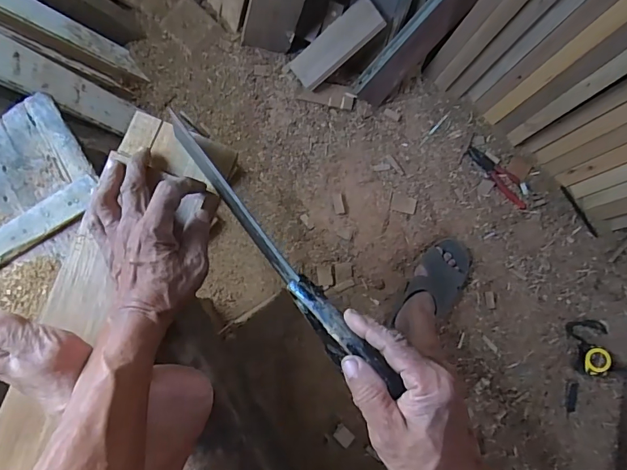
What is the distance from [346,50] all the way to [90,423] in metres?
0.896

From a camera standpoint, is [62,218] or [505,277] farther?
[505,277]

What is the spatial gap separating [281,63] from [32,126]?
2.175ft

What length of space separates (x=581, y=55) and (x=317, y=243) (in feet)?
2.146

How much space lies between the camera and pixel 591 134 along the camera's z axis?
0.898m

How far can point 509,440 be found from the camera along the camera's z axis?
1058 millimetres

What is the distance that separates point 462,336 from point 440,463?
31.81 inches

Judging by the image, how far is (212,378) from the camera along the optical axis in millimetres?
462

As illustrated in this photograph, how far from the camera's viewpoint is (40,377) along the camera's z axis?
0.350m

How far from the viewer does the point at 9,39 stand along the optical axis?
2.519 ft

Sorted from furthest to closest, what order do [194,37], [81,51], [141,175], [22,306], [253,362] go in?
1. [194,37]
2. [81,51]
3. [253,362]
4. [22,306]
5. [141,175]

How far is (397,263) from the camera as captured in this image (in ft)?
3.502

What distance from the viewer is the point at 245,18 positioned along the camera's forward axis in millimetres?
976

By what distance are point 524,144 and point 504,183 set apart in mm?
102

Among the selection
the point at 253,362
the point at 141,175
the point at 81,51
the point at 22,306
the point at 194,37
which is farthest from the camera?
the point at 194,37

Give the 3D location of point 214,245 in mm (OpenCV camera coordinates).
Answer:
(-240, 25, 1036)

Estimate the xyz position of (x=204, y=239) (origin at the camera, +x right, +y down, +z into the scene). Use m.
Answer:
(-0.105, 0.004, 0.414)

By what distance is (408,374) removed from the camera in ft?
1.049

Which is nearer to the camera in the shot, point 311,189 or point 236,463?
point 236,463

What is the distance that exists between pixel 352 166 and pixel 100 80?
2.007 ft

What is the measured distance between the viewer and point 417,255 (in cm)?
106.7

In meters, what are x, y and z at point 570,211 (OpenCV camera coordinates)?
(0.617, -0.056, 1.032)

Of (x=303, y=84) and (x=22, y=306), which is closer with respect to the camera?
(x=22, y=306)
